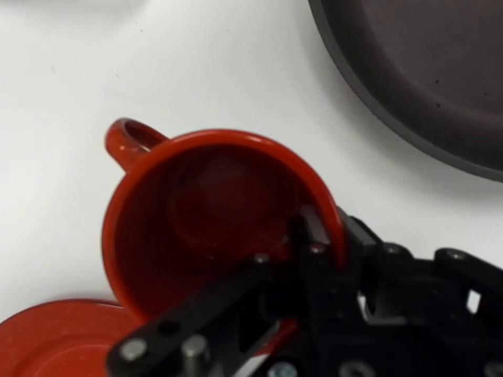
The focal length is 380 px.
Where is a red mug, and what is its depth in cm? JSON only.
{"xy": [216, 186], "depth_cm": 19.9}
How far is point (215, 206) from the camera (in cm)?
20.3
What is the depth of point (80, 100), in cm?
30.6
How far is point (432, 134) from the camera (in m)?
0.25
